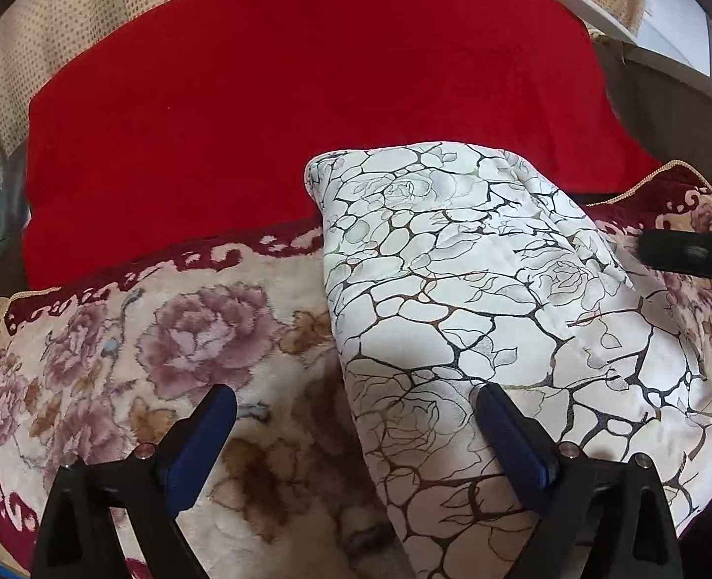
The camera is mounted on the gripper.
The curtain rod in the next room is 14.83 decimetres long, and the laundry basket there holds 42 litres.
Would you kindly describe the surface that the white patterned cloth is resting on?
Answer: It is resting on a soft cream and maroon fabric covering.
quick q: the red blanket @ (x=306, y=109) under 30 cm from the cam? Return a boolean.
Answer: false
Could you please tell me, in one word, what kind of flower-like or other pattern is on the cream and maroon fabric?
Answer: Floral
depth of pixel (x=362, y=86)
I need it in centimeters. Leave out the unit.
Answer: 38.9
Are the camera and the floral cushion cover @ (x=123, y=337) separated by more than 60 cm? Return a boolean.
Answer: false
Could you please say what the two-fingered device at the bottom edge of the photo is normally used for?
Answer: Gripping and picking up objects
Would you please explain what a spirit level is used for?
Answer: A spirit level is used to check whether a surface is perfectly horizontal or vertical.
How far off is the folded white garment @ (x=474, y=308) from whoever took this picture? I need it in centimeters. Leave out the unit.
Answer: 14.6
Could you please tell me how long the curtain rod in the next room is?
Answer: The curtain rod in the next room is 14.83 decimetres long.
